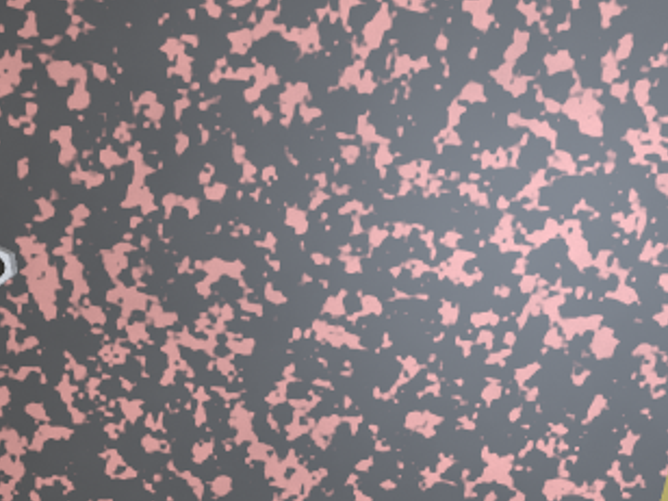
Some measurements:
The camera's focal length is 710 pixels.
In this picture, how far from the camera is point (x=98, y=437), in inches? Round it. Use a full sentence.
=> Along the camera's viewing axis, point (x=98, y=437) is 10 in out.
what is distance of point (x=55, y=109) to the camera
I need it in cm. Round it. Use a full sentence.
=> Seen from the camera, point (x=55, y=109) lies at a depth of 24 cm.
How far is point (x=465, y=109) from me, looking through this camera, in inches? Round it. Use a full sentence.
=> Point (x=465, y=109) appears at a camera distance of 10 in.
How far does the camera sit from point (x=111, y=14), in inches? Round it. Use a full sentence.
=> Point (x=111, y=14) is at a depth of 9 in.
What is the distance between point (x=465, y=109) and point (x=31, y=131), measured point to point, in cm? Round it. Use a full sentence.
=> The direct distance between point (x=465, y=109) and point (x=31, y=131) works out to 15 cm.
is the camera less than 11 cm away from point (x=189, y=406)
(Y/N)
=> N
